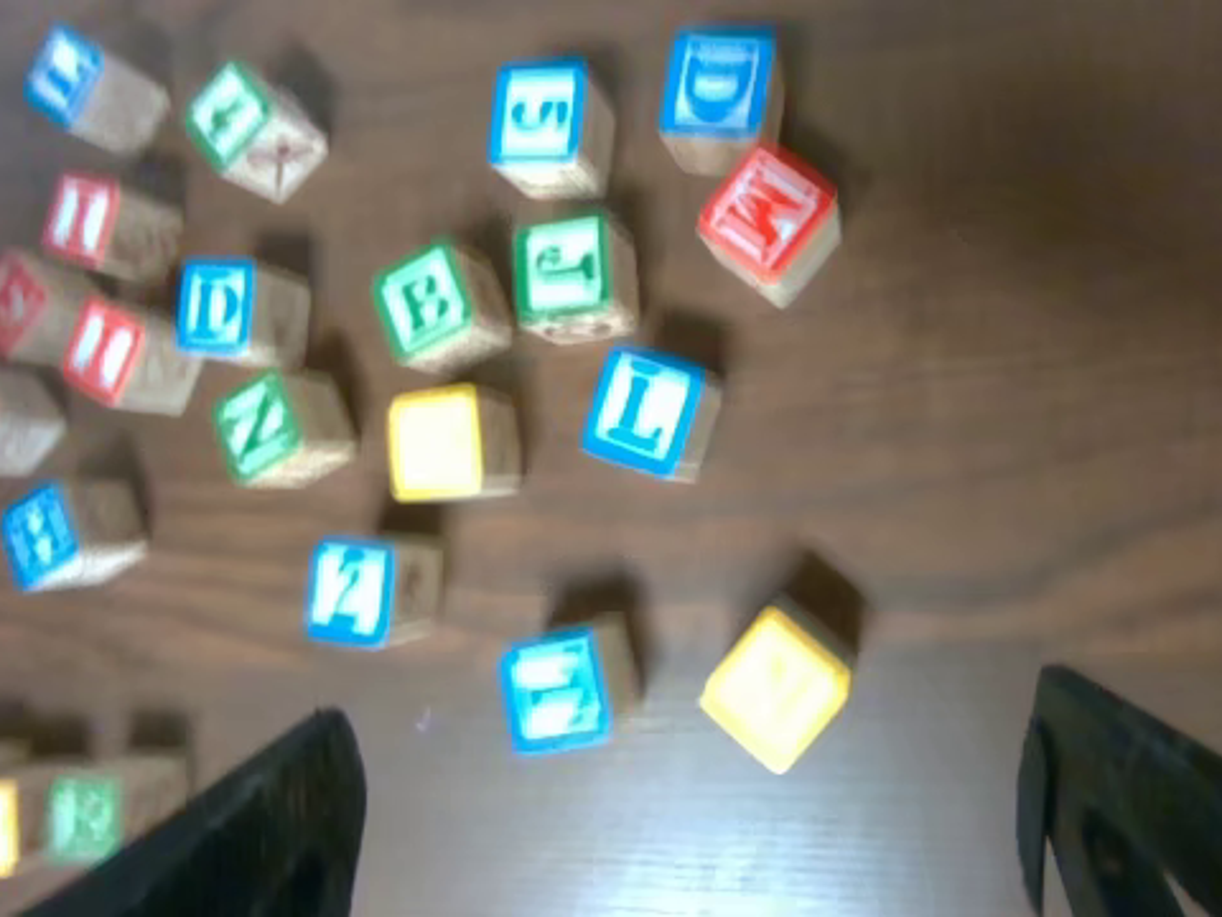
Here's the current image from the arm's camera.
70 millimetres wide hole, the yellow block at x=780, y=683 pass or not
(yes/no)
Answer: yes
